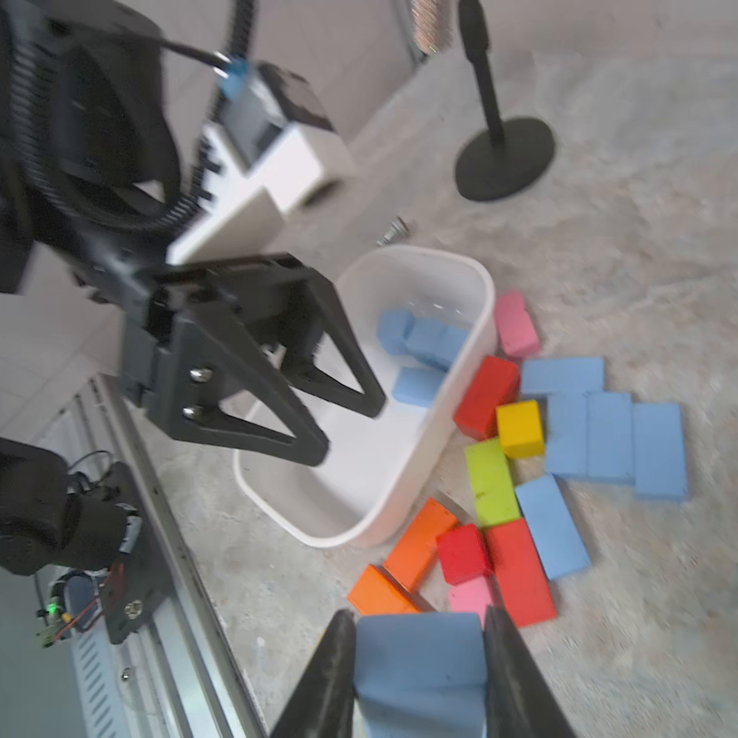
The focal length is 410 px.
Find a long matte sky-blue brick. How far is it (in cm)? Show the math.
Pixel: (663, 480)
Endpoints: (658, 403), (662, 498)
Size in the image = √((662 − 658)² + (498 − 403)²) = 95 px
Physical size ≈ 6.2 cm
Distance = focal length × physical size ÷ size in the image = 410 × 6.2 ÷ 95 = 26.8 cm
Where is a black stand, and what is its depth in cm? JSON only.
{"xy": [507, 157], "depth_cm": 46.9}
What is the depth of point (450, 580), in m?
0.277
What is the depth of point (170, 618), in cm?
38.8
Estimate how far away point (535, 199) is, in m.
0.447
